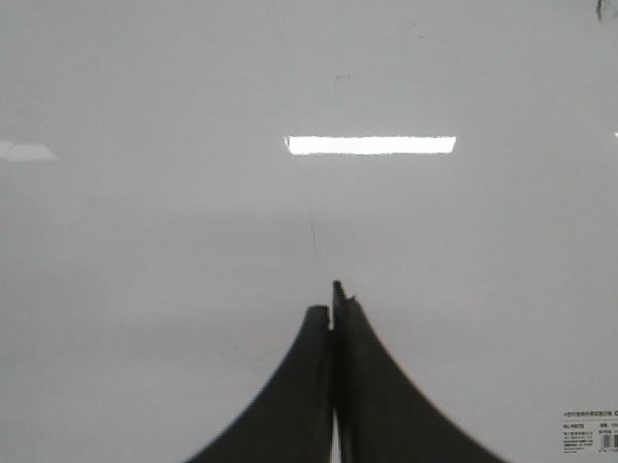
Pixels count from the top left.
How close are the fingertips to the small printed label at column 590, row 431, distance-wise (cm)? Round it. Answer: 31 centimeters
